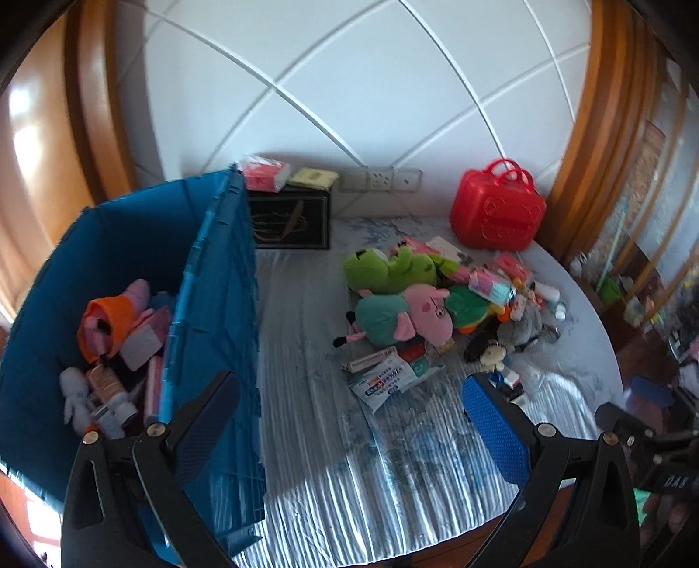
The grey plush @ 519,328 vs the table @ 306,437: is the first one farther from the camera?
yes
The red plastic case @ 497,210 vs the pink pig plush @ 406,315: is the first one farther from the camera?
yes
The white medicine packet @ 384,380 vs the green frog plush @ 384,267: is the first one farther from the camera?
no
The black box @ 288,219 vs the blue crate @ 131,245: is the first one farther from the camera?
yes
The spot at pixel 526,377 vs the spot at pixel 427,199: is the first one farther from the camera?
no
